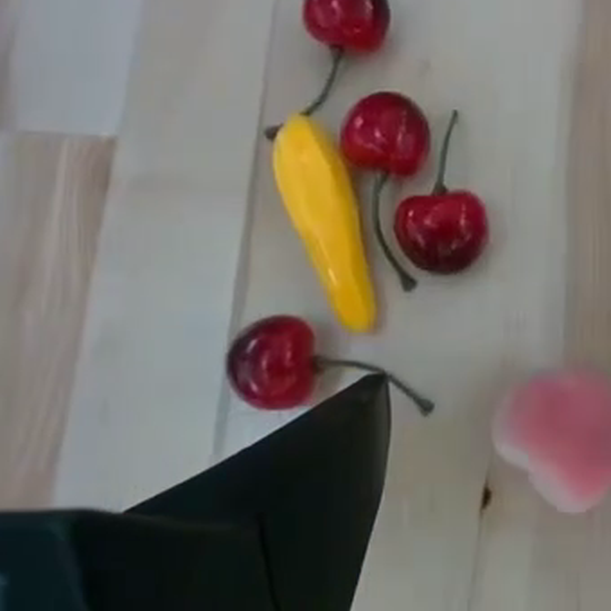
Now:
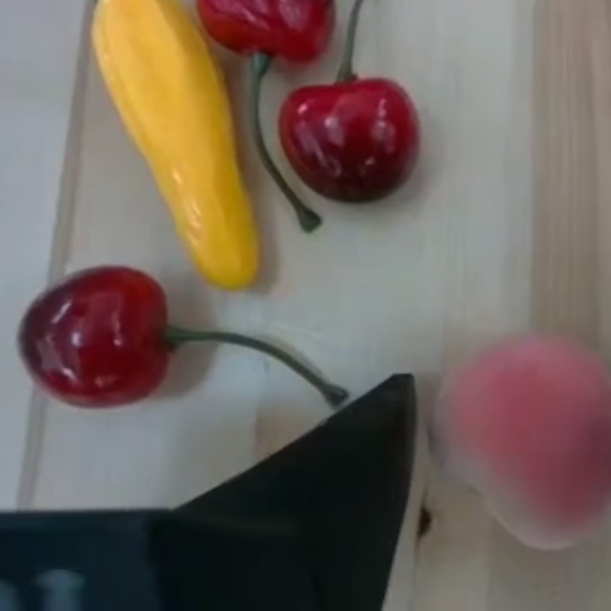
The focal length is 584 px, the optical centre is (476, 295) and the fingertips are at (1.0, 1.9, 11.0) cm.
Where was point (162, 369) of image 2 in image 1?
[312, 385]
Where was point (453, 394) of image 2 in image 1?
[507, 406]
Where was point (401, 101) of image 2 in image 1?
[476, 206]
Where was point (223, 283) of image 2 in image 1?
[353, 327]
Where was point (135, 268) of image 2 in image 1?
[297, 316]
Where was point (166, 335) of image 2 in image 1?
[316, 362]
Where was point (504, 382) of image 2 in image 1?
[543, 398]
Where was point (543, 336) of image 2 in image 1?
[572, 369]
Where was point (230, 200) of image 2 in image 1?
[359, 271]
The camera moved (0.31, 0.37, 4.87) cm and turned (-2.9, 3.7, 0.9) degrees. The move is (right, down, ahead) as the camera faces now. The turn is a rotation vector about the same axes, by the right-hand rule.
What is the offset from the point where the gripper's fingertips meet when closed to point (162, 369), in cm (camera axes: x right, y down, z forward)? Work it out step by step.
Same point in image 1: (312, 385)
Lens distortion: small
Corrected for the turn = (312, 385) rotated by (2.9, -3.7, -0.9) degrees = (273, 359)
Disparity in x = 273 - 162 = 111 px
Pixels from centre = 273 - 476 = -203 px
Depth = (focal length * move right - pixels from centre * move ahead) / disparity = (584 * 0.31 - (-203) * 4.87) / 111 = (181.04 - (-988.61)) / 111 = 1169.65 / 111 = 10.5 cm
Right of the camera = (x - centre x) * depth / focal length = (162 - 476) * 10.5 / 584 = -5.6 cm
Down from the camera = (y - centre y) * depth / focal length = (369 - 295) * 10.5 / 584 = 1.3 cm
From the fingertips = (right, down, depth) - fingertips = (-5.6, 1.3, 10.5) - (1.0, 1.9, 11.0) = (-6.6, -0.6, -0.5) cm
Would closing now pinch that exact spot? no
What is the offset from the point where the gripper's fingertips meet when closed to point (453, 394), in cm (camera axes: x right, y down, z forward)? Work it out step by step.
Same point in image 1: (507, 406)
Lens distortion: small
Corrected for the turn = (507, 406) rotated by (2.9, -3.7, -0.9) degrees = (471, 375)
Disparity in y = 375 - 394 = -19 px
Pixels from centre = 375 - 295 = 80 px
Depth = (focal length * move down - pixels from centre * move ahead) / disparity = (584 * 0.37 - 80 * 4.87) / (-19) = (216.08 - 389.6) / (-19) = -173.52 / (-19) = 9.1 cm
Right of the camera = (x - centre x) * depth / focal length = (453 - 476) * 9.1 / 584 = -0.4 cm
Down from the camera = (y - centre y) * depth / focal length = (394 - 295) * 9.1 / 584 = 1.5 cm
From the fingertips = (right, down, depth) - fingertips = (-0.4, 1.5, 9.1) - (1.0, 1.9, 11.0) = (-1.4, -0.4, -1.9) cm
Would closing now pinch that exact spot? yes
